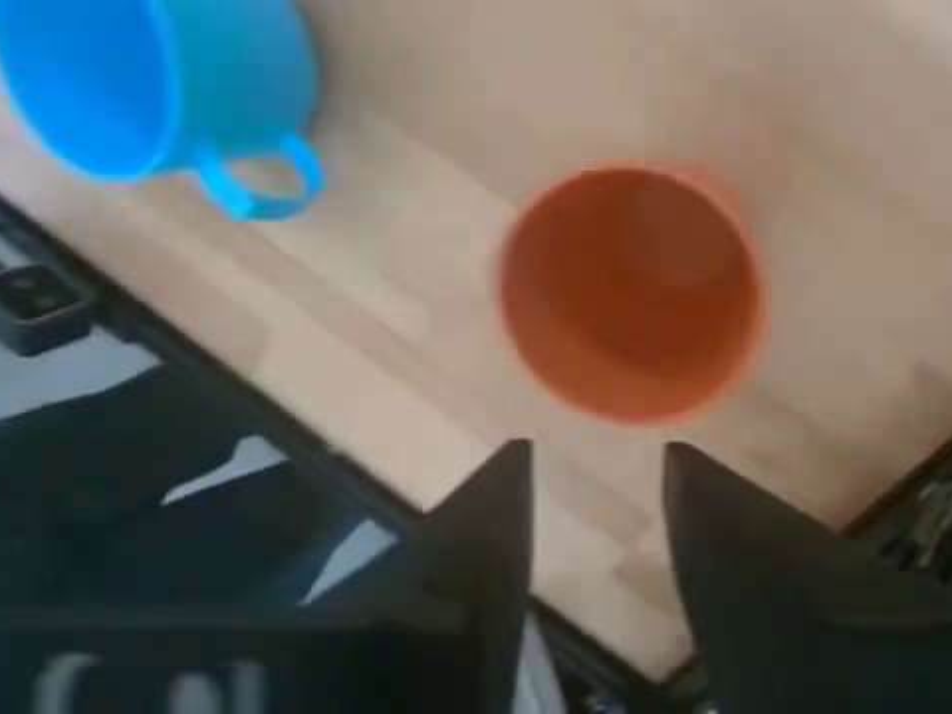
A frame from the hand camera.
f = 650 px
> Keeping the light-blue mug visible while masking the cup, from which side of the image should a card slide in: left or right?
right
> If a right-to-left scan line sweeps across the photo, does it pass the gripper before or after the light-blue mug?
before
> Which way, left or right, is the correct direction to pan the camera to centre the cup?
right
